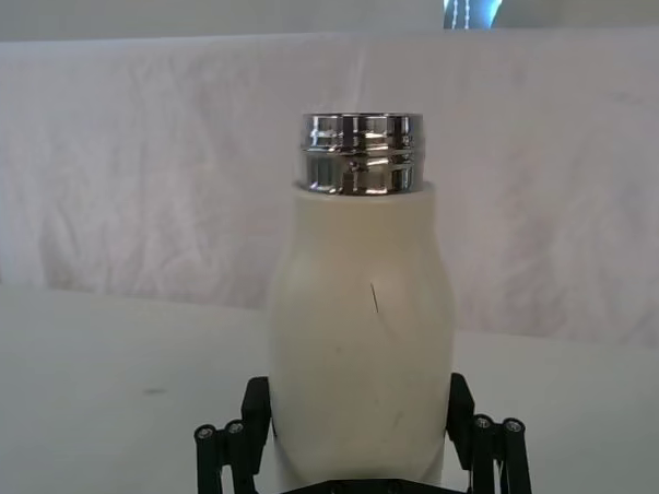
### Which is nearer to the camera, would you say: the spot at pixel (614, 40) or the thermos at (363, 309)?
the thermos at (363, 309)

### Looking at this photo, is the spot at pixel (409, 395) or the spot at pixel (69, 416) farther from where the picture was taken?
the spot at pixel (69, 416)

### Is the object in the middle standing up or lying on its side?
It appears upright, with its shiny metal end at the top.

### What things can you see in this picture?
I can see a cream bottle with a shiny metal top, black gripper fingers, a white surface and a pale wrinkled cloth behind.

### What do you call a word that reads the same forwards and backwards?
It is called a palindrome.

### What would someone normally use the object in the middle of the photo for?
It looks like a bottle, which is normally used for holding and carrying a drink.

